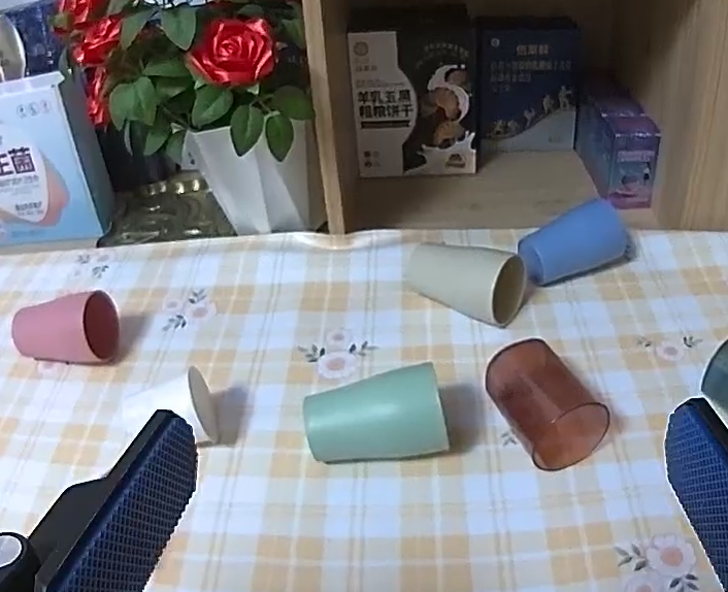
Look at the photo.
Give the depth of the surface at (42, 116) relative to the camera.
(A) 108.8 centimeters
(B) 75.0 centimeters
B
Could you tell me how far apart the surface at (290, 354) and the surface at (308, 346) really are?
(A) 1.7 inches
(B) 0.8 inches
B
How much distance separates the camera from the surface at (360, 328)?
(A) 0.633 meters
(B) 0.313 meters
A
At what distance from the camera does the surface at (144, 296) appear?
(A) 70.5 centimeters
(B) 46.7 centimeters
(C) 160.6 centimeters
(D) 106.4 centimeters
A
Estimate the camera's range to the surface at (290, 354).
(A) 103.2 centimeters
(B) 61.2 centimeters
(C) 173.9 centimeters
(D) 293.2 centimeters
B
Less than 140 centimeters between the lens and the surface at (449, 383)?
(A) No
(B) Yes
B
